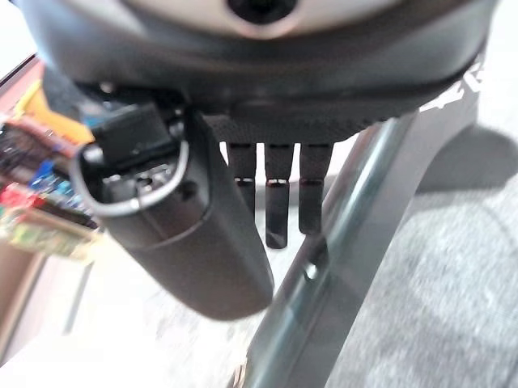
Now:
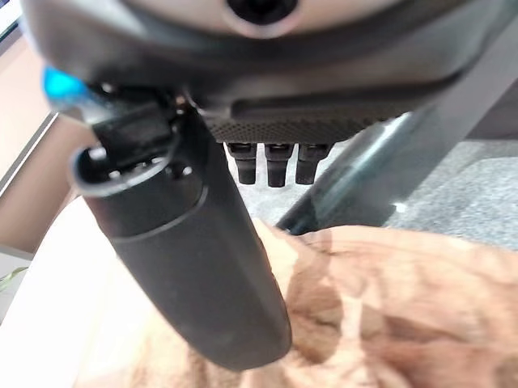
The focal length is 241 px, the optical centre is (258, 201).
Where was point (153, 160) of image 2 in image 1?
moved
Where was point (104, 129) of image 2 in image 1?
on the gripper
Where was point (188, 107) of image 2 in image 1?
on the gripper
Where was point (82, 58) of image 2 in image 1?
on the gripper
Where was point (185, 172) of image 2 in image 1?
moved
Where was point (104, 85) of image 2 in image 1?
on the gripper
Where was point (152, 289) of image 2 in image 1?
on the gripper
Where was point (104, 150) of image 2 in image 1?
on the gripper
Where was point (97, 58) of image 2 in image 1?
on the gripper
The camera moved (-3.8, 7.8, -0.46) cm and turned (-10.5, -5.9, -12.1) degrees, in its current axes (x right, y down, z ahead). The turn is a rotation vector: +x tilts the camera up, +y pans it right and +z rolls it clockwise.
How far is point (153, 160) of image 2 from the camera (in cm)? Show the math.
Same point in image 1: it moved, so can't triangulate
Estimated depth ≈ 5.9 cm
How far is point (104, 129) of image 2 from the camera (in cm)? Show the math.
Same point in image 1: it moves with the camera, so can't triangulate
Estimated depth ≈ 5.5 cm
